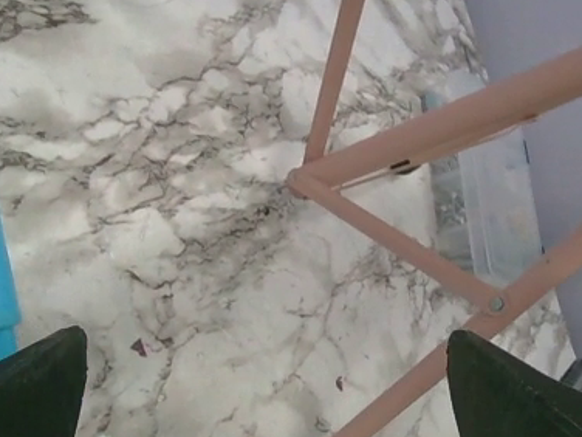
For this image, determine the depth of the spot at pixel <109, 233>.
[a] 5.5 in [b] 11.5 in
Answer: [b]
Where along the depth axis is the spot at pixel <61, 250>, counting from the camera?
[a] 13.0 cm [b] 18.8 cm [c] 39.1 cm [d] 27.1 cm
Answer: [d]
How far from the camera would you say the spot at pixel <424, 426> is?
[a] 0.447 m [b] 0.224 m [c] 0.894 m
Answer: [a]
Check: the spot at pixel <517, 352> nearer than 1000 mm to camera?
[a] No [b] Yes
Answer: [b]
